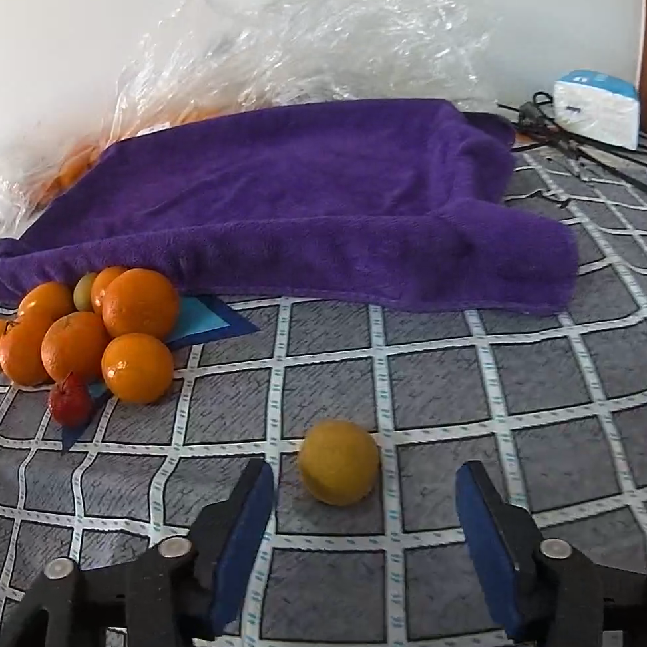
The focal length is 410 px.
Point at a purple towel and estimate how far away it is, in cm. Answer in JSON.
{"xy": [303, 198], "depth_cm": 24.8}
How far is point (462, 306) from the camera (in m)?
0.18
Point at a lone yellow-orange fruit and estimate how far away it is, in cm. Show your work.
Location: (340, 460)
Edges: (336, 506), (340, 419)
Span in pixels = √((340 - 336)² + (506 - 419)²) = 87 px
Real span ≈ 2.8 cm
Depth = focal length × real span / span in pixels = 410 × 2.8 / 87 = 13.2 cm
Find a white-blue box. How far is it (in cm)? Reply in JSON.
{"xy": [600, 104], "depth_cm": 28.5}
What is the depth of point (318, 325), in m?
0.18
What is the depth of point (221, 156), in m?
0.32
